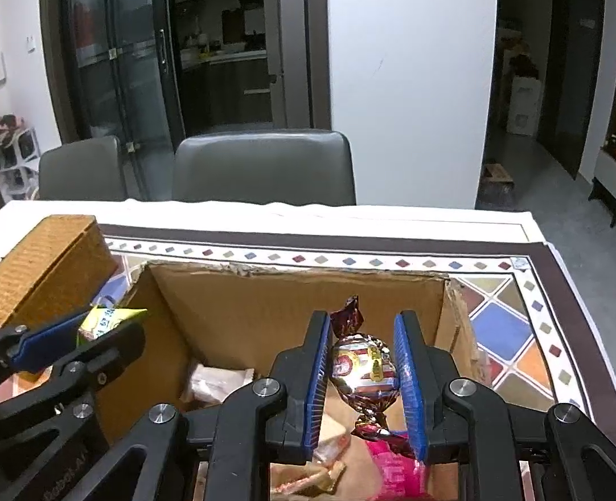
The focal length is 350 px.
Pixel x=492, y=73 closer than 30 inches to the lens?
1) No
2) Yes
1) No
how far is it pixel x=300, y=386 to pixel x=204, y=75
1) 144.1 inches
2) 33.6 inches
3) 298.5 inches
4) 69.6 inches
1) 144.1 inches
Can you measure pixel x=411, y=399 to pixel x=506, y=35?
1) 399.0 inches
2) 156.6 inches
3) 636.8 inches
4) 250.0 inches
2) 156.6 inches
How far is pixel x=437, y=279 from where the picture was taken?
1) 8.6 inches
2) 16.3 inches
1) 8.6 inches
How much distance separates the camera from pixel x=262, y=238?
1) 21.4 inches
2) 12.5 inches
1) 21.4 inches
